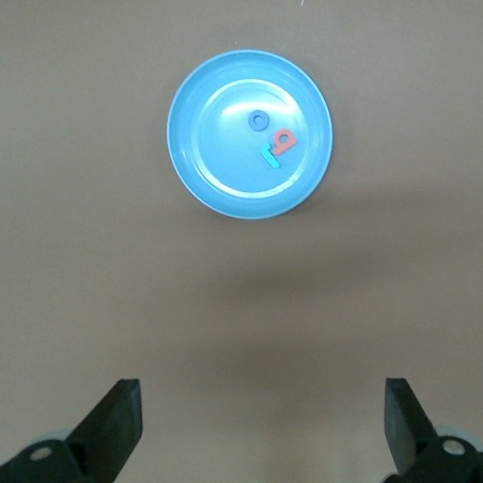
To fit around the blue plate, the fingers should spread 0.198 m.
